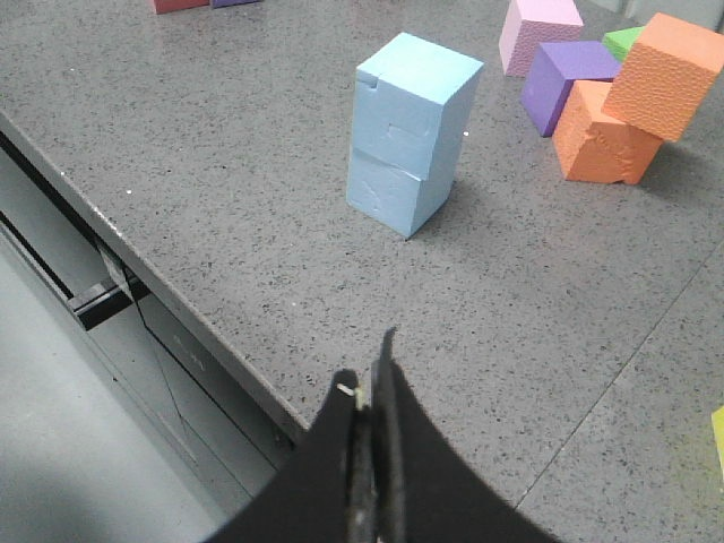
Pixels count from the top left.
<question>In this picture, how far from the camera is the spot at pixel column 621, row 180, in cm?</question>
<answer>~47.3 centimeters</answer>
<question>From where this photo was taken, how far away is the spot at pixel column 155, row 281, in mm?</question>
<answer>~385 millimeters</answer>
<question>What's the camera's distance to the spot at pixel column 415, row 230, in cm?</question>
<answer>~41.9 centimeters</answer>
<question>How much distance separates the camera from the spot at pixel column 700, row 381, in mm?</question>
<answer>~354 millimeters</answer>
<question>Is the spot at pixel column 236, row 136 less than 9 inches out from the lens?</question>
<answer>no</answer>
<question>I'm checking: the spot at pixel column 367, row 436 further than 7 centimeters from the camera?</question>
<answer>yes</answer>
